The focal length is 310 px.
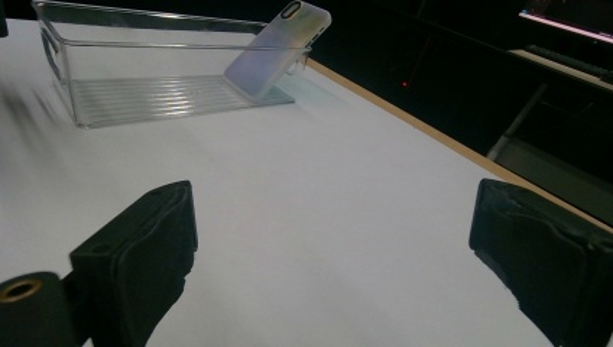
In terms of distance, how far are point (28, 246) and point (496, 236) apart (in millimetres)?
221

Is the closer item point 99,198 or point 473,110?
point 99,198

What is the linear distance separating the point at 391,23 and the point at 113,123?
1.40 meters

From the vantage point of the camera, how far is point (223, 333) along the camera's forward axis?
0.531 feet

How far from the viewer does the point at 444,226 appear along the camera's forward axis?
286mm

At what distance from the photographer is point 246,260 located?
20.0 cm

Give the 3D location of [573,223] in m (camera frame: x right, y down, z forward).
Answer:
(0.058, 0.011, 0.067)

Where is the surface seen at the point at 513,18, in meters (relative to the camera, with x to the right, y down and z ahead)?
(0.863, -0.647, 1.285)

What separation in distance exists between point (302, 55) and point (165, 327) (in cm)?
32.1

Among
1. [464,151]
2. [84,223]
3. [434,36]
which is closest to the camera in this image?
[84,223]

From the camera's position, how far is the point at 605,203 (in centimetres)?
131.4

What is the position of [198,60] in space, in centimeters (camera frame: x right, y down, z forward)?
(-12.6, -13.6, 37.1)

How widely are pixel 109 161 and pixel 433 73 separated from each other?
1769 mm

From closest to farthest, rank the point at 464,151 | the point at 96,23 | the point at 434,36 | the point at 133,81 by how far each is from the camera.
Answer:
the point at 96,23, the point at 133,81, the point at 464,151, the point at 434,36

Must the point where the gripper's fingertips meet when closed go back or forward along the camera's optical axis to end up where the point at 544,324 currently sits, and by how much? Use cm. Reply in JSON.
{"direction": "back", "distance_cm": 4.3}

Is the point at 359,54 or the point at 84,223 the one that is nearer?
the point at 84,223

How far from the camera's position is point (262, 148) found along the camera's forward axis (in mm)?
310

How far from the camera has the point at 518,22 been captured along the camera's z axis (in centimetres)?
129.6

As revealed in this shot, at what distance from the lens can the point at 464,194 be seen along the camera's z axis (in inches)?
13.49

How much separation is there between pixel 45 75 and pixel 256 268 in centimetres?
30.0

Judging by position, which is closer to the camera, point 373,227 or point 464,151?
point 373,227

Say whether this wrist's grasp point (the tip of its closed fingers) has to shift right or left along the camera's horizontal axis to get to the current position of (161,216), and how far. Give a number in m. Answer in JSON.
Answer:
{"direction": "left", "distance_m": 0.042}

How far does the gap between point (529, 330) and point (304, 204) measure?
0.18 metres

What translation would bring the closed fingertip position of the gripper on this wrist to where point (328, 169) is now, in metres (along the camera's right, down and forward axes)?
(0.015, -0.013, 0.199)

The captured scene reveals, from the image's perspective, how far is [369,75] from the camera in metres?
1.55

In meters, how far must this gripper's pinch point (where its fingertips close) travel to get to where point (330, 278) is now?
0.11

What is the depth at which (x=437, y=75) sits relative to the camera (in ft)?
5.51
